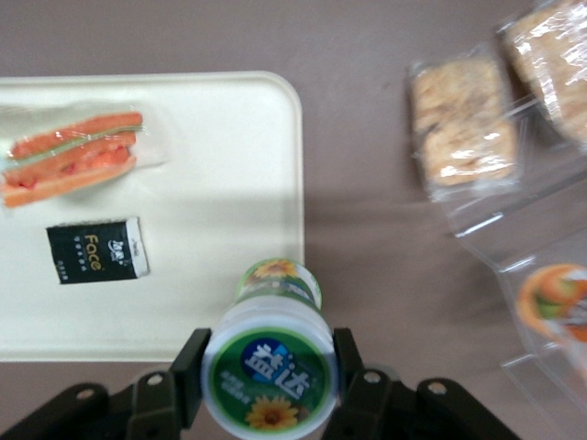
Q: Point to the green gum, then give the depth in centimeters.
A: (271, 371), 12.9 centimeters
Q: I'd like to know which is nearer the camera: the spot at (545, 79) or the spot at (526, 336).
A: Of the two, the spot at (545, 79) and the spot at (526, 336), the one nearest the camera is the spot at (545, 79).
